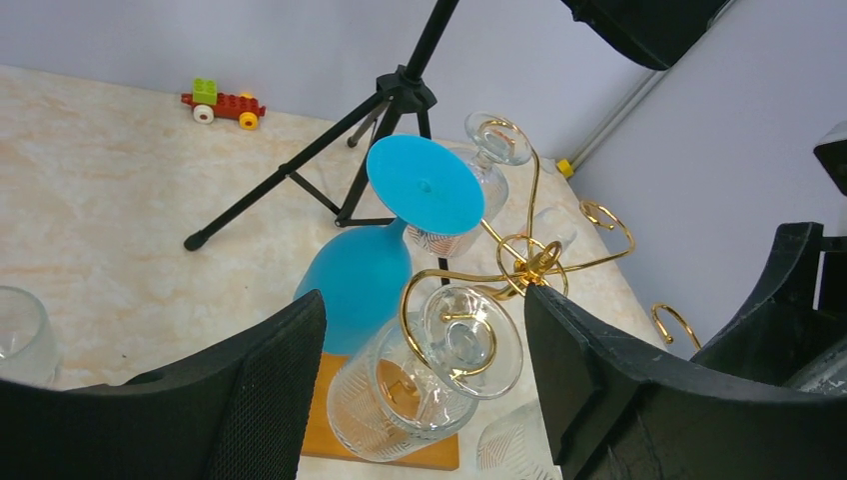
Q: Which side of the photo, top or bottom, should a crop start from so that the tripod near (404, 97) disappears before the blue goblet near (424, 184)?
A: top
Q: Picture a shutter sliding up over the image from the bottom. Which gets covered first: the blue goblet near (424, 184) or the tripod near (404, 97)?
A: the blue goblet
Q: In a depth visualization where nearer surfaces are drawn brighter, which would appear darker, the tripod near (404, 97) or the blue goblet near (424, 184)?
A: the tripod
